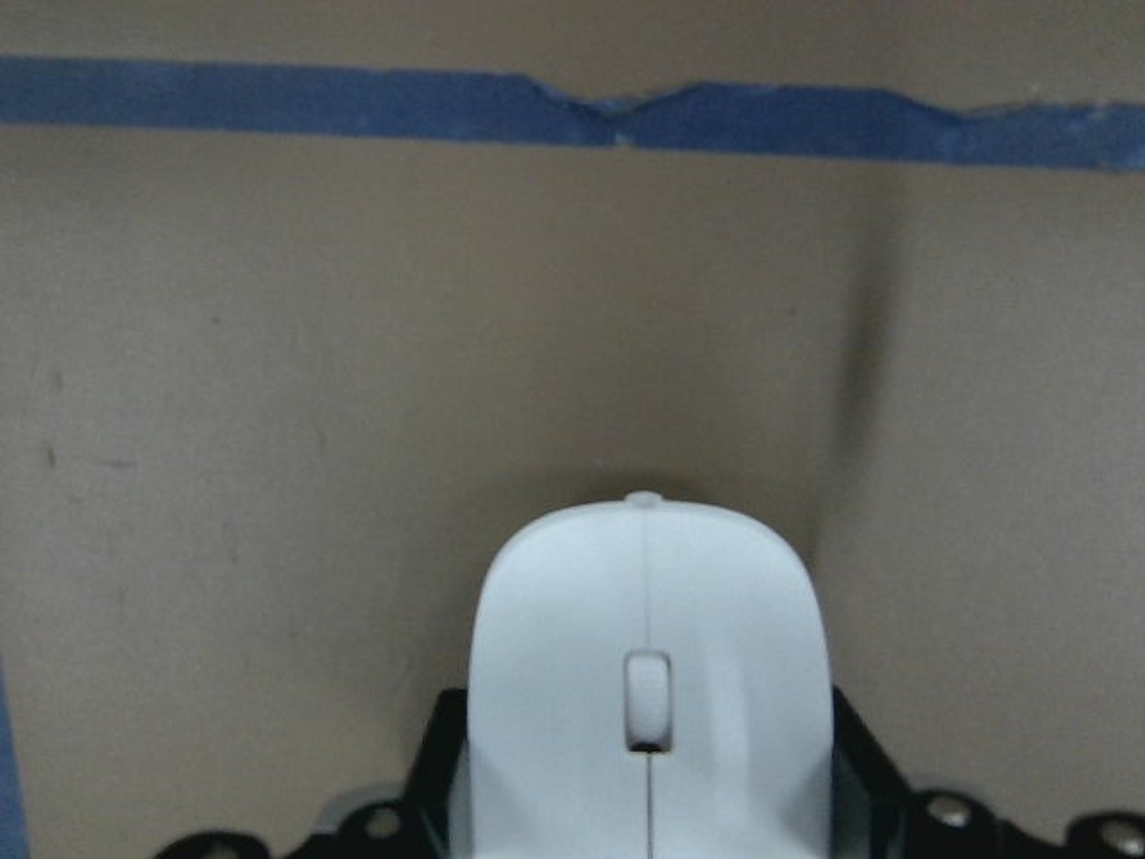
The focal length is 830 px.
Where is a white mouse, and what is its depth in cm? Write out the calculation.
Position in the image: (650, 680)
Edges: (471, 675), (829, 675)
Apparent span = 829 − 471 = 358 px
True span ≈ 5.6 cm
Distance = focal length × true span / apparent span = 830 × 5.6 / 358 = 13.0 cm
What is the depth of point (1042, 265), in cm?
13.0
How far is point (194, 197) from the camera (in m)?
0.134
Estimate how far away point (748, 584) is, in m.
0.129
